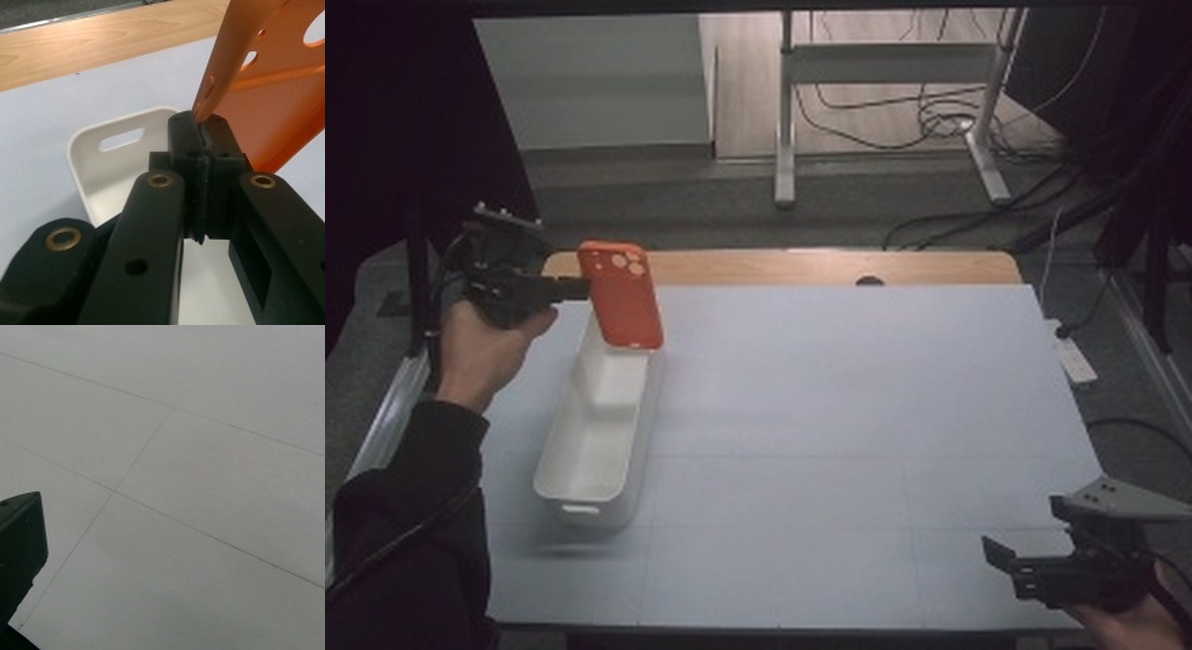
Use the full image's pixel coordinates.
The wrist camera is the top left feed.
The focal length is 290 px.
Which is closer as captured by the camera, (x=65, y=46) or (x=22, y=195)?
(x=22, y=195)

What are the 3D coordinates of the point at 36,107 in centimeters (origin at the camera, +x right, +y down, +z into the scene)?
(-13.3, -5.8, 31.6)

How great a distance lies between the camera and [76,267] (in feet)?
0.188

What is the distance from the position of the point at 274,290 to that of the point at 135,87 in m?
0.315

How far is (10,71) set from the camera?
35.1cm

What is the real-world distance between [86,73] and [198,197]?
295 mm

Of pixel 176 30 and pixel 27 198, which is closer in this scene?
pixel 27 198

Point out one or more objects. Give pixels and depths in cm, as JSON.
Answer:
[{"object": "white bin", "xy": [114, 168], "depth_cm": 28.6}, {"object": "orange case", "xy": [321, 75], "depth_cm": 13.3}]

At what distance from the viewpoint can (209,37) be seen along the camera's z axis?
0.431 meters

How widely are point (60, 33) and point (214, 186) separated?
0.375 metres

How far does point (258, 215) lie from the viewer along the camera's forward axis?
0.222ft

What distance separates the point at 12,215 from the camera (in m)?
0.270

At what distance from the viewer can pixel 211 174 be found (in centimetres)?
8.8

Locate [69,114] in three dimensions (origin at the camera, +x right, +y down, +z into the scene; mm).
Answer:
(-99, -52, 320)

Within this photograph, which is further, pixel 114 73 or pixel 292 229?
pixel 114 73

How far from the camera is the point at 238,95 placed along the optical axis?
0.121 m

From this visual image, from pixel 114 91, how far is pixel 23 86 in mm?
97

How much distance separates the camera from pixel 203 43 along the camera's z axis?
39.7cm
